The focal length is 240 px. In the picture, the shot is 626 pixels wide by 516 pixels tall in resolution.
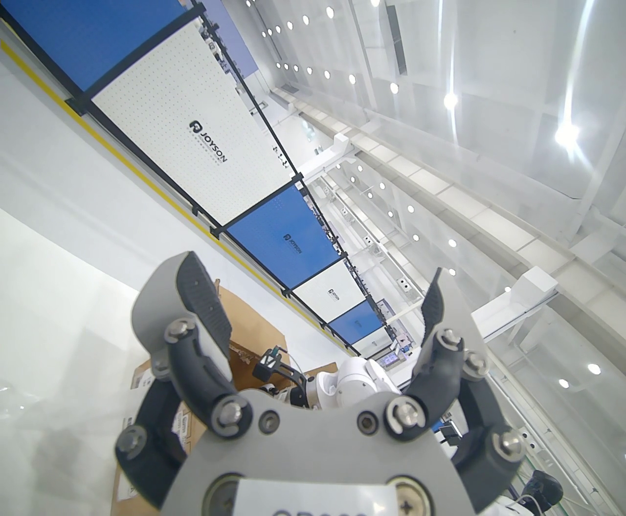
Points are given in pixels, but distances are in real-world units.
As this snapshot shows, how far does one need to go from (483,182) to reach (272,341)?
818.8cm

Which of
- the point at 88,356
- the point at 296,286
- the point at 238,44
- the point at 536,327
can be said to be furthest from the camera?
the point at 536,327

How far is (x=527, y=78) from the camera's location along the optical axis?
4.252 m

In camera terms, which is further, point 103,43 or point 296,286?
point 296,286

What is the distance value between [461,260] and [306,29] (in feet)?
32.870

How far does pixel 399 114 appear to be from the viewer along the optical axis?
24.852ft

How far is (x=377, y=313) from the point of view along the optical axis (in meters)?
5.138

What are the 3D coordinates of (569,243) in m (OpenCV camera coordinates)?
(6.492, -0.390, 5.585)

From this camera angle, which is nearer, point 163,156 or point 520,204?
point 163,156

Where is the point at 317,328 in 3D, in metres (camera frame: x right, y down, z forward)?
(-0.021, 1.306, 4.322)

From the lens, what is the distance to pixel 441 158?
7.316 meters

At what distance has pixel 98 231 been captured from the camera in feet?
4.152

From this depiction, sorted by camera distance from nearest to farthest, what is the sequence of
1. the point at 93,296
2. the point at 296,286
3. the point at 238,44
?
the point at 93,296, the point at 296,286, the point at 238,44

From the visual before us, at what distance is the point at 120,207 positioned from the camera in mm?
1525

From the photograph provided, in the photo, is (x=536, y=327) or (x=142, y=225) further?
(x=536, y=327)

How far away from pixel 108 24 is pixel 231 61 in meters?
0.831

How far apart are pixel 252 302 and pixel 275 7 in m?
11.486

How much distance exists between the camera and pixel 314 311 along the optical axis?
14.286 feet

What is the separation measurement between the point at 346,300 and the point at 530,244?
18.107 feet

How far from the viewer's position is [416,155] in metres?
8.093

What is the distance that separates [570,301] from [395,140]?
7182 mm

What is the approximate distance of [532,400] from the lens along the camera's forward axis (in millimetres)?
7212

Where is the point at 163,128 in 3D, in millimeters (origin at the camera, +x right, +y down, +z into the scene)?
(-1308, -1096, 1892)
